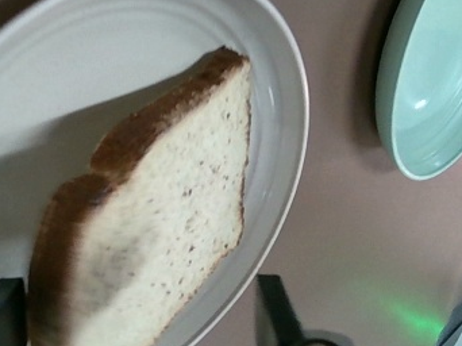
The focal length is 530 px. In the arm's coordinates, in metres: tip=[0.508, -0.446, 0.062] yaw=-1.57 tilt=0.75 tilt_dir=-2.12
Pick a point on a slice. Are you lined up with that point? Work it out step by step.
Slice: at (146, 237)
Where the gripper would land if lowered straight down: (124, 279)
Gap right in the image ≈ 0.013 m
Gap up in the image ≈ 0.008 m
Image right, in the arm's axes = (cos(yaw), sin(yaw)) = (cos(-1.57), sin(-1.57)) = (0.001, -1.000)
Image up, in the arm's axes = (-sin(yaw), cos(yaw)) = (1.000, 0.001)
Move = gap right × image right + gap up × image up = 0.013 × (0.001, -1.000) + 0.008 × (1.000, 0.001) = (0.008, -0.013) m
Goal = tip + move = (0.508, -0.446) + (0.008, -0.013) = (0.516, -0.459) m
Distance to move = √(0.008² + (-0.013)²) = 0.015 m
Lined up (within 0.02 m)? 0.015 < 0.02, so yes
